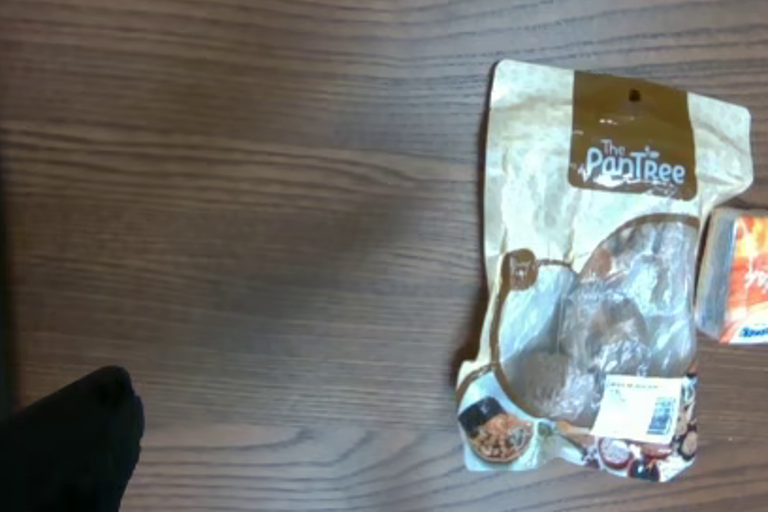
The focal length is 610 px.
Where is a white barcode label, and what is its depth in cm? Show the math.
Pixel: (639, 407)
Edges: (632, 438), (641, 377)
Size in the image = √((641 − 632)² + (438 − 377)²) = 62 px
Physical size ≈ 3.5 cm
Depth = focal length × physical size / size in the image = 610 × 3.5 / 62 = 34.4 cm
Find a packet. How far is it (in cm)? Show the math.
Pixel: (618, 151)
Edges: (583, 463), (628, 80)
Size in the image = √((628 − 583)² + (463 − 80)²) = 386 px
Physical size ≈ 21.3 cm
Depth = focal length × physical size / size in the image = 610 × 21.3 / 386 = 33.7 cm
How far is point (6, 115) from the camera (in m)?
0.309
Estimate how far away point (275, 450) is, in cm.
35.0
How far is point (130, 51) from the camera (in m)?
0.312
